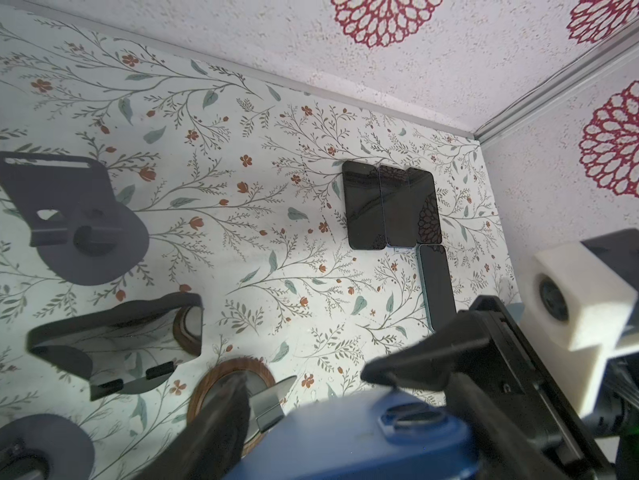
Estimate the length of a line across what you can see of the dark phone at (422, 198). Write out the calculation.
Real size ≈ 14.3 cm
Edge pixels: (419, 169), (428, 243)
Apparent size = √((428 - 419)² + (243 - 169)²) = 75 px
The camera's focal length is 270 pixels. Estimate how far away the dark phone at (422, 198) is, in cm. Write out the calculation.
Distance = focal length × real size / apparent size = 270 × 14.3 / 75 = 51.5 cm
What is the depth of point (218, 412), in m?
0.075
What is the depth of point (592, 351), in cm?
10.9
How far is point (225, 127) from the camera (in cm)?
37.2
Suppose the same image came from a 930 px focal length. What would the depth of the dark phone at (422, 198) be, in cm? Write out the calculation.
Distance = focal length × real size / apparent size = 930 × 14.3 / 75 = 177.3 cm
